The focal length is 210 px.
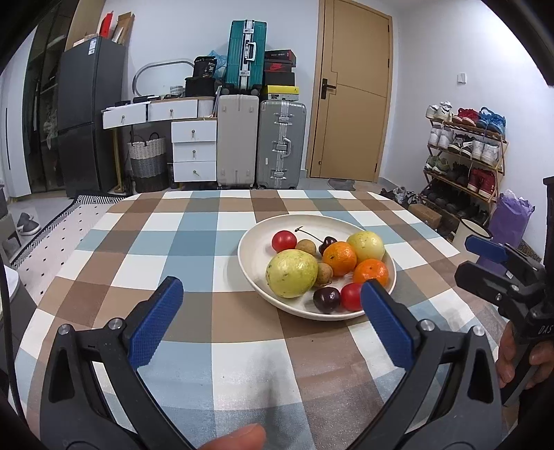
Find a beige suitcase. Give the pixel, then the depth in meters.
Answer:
(237,140), 1.610 meters

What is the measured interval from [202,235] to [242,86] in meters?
1.604

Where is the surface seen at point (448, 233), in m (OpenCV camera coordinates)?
(1.251, 0.112, 1.115)

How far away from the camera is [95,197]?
1358 millimetres

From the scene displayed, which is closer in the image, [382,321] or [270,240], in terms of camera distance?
[382,321]

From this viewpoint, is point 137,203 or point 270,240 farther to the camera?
point 137,203

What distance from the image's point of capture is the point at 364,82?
206.2 cm

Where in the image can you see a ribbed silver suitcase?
(281, 144)

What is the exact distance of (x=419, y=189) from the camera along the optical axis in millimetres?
1853

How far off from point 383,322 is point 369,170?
9.588 ft

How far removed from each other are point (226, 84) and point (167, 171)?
89.7 centimetres

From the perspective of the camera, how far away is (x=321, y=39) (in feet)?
5.791

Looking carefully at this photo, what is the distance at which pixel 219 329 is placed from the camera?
17.0 cm

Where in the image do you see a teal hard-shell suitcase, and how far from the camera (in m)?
(247, 52), 1.336 m

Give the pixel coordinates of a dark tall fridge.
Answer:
(88, 111)

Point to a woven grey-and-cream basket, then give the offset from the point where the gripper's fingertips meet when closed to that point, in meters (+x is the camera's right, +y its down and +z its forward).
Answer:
[148,161], offset (-0.992, -0.489, 1.350)

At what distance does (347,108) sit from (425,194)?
1.399 metres

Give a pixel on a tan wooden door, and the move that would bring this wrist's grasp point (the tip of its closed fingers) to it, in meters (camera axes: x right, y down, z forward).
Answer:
[353,90], offset (0.994, -1.566, 1.970)

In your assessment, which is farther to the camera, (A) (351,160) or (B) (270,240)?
(A) (351,160)

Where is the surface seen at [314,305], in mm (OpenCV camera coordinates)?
(44, 89, 201)

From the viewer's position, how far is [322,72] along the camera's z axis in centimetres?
197.0

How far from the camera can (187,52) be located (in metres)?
1.538

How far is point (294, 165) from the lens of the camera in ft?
5.825
